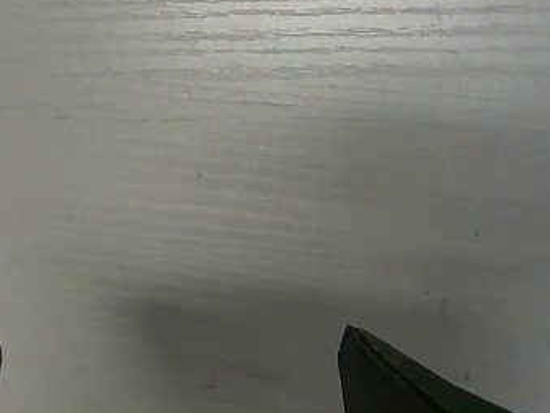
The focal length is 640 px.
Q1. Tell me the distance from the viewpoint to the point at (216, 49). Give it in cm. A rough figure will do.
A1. Approx. 18 centimetres

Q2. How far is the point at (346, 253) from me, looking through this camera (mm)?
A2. Approx. 187 millimetres

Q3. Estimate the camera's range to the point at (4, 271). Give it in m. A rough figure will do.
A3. Approx. 0.20 metres

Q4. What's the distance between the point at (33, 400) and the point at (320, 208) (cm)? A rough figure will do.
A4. Approx. 12 centimetres

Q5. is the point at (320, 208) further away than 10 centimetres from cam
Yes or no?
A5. Yes

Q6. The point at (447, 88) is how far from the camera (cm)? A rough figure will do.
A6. Approx. 18 centimetres

